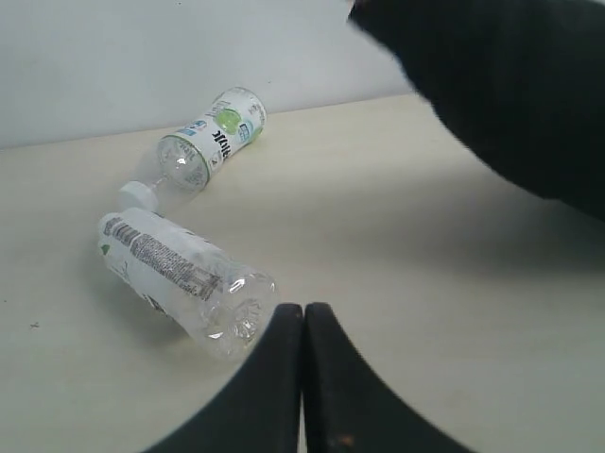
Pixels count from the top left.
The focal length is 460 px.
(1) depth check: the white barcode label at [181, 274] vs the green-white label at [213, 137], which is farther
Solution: The green-white label.
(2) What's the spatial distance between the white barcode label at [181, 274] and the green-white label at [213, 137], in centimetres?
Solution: 24.3 cm.
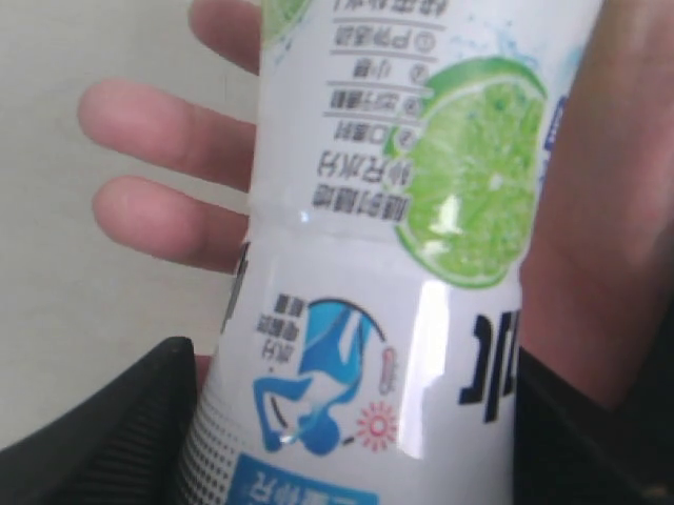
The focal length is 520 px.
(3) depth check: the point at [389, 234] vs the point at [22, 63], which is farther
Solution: The point at [22, 63].
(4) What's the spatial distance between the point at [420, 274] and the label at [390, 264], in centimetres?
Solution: 0.5 cm.
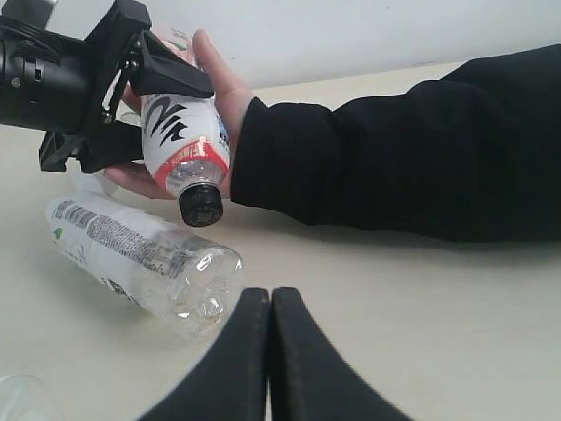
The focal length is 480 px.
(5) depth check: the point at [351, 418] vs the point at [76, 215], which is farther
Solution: The point at [76, 215].
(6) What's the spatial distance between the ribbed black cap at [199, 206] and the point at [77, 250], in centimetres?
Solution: 13.2 cm.
